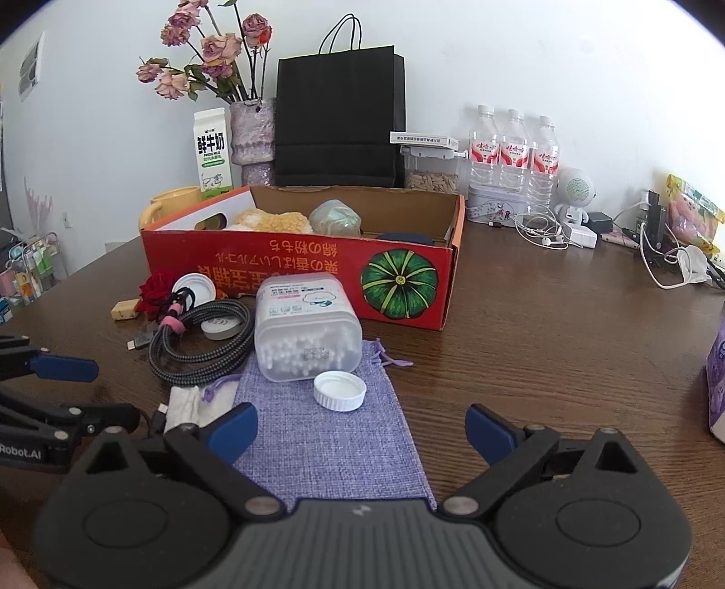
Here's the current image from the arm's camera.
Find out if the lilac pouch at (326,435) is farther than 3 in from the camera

Yes

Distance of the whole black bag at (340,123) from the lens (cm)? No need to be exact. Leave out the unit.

55

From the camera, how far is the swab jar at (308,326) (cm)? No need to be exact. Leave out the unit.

19

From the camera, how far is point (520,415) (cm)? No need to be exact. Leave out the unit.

19

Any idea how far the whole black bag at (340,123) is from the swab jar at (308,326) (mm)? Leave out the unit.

527

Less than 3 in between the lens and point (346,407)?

No

